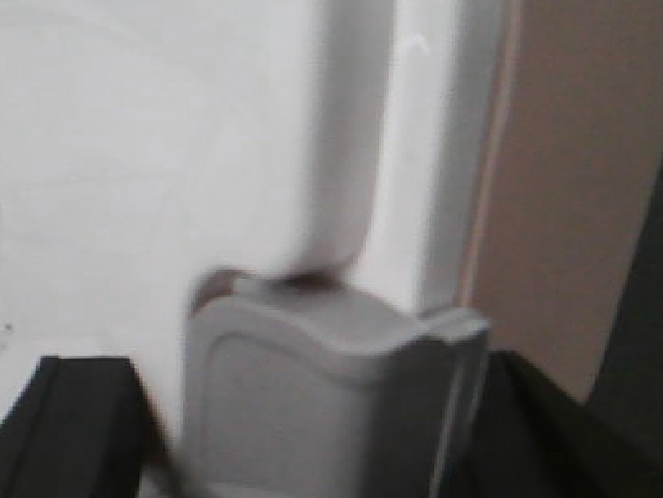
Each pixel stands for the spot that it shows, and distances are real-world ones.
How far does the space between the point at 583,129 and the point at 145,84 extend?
4.8 cm

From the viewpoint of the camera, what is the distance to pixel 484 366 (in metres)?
0.091

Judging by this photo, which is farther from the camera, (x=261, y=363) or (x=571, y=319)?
(x=571, y=319)

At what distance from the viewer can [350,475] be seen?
8.4cm

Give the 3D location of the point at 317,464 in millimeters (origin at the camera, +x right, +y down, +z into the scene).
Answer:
(-2, 22, 85)

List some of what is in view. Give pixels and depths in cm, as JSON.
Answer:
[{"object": "bin", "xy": [154, 33], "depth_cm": 8.7}]

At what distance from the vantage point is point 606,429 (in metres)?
0.093

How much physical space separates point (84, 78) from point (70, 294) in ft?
0.119

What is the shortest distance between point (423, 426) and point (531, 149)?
0.030 meters

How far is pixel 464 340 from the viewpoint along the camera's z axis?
0.084 m

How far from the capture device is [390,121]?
0.078 metres

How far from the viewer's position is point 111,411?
9.3 cm

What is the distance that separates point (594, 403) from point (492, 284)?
0.929 ft

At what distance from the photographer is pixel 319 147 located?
0.254ft

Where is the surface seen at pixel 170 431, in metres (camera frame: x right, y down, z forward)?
(-0.020, 0.023, 0.104)

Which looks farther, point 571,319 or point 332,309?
point 571,319

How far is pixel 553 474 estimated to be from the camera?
9.1 cm
